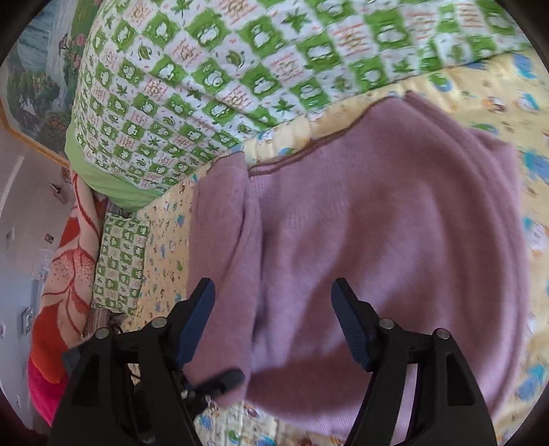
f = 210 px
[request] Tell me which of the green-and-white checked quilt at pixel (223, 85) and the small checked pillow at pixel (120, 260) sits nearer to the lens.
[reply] the green-and-white checked quilt
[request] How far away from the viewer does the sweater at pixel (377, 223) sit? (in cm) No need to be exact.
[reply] 14 cm
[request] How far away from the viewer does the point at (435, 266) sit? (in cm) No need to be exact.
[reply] 10 cm
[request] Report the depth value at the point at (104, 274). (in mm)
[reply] 522 mm
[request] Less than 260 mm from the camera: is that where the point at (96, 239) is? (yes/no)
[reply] no
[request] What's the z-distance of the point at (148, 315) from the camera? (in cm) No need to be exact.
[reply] 48 cm
